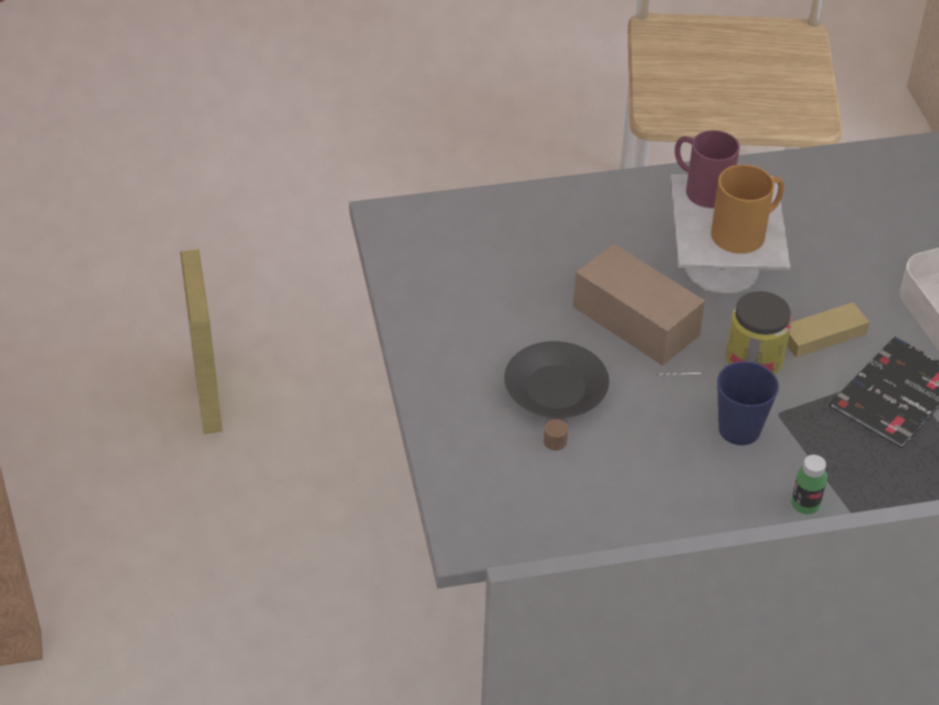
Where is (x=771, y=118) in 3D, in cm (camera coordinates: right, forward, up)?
(63.0, 390.4, 48.6)

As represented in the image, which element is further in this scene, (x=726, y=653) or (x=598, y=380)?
(x=598, y=380)

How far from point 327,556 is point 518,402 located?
99.8 centimetres

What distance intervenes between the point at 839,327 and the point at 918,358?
0.129 m

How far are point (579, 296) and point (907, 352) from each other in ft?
1.683

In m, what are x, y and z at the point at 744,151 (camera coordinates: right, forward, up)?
(0.666, 4.542, 0.486)

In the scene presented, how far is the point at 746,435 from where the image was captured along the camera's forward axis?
2.749 m

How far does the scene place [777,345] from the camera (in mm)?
2811

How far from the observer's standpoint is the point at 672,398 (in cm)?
283.3

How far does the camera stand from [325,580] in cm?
362.8

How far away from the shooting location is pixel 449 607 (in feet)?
11.779

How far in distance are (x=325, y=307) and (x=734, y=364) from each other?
1.570 meters

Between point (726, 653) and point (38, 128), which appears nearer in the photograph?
point (726, 653)

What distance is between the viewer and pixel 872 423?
9.161 feet

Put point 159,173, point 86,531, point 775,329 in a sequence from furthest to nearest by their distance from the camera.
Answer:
point 159,173 → point 86,531 → point 775,329

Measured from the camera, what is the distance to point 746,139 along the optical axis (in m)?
3.872

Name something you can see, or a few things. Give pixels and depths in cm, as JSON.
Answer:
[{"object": "block", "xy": [826, 330], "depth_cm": 290.2}, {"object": "mug", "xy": [707, 163], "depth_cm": 290.8}]

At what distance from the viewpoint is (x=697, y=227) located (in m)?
2.938
